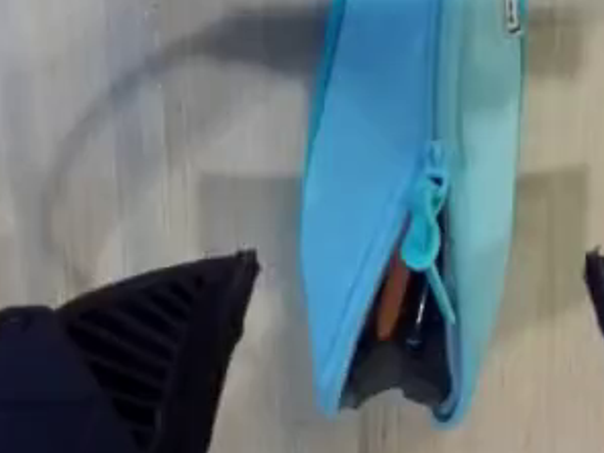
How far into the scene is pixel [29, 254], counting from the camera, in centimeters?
About 37.8 centimeters.
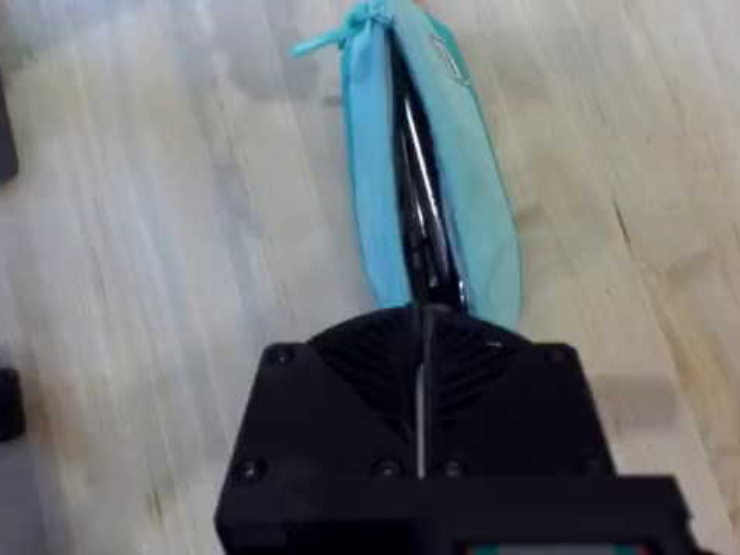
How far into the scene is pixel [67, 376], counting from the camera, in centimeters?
About 39.2 centimeters.
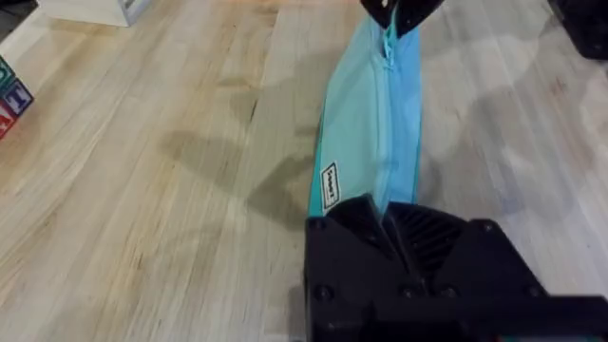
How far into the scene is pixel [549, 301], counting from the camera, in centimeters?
About 9.6 centimeters.
